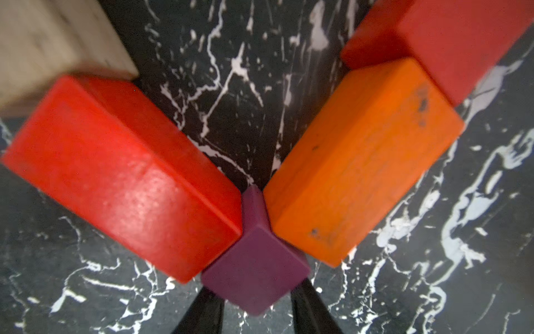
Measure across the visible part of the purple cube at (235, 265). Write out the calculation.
True size ≈ 3.1 cm
Edge pixels: (207, 288), (275, 234)
Size in the image = √((275 - 207)² + (288 - 234)²) = 87 px
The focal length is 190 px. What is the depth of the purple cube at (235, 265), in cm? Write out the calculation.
Depth = focal length × true size / size in the image = 190 × 3.1 / 87 = 6.8 cm
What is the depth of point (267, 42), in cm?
7.0
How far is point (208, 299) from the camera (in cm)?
6.8
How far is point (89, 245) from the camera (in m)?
0.089
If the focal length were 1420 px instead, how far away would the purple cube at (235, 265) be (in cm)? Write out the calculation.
Depth = focal length × true size / size in the image = 1420 × 3.1 / 87 = 50.6 cm
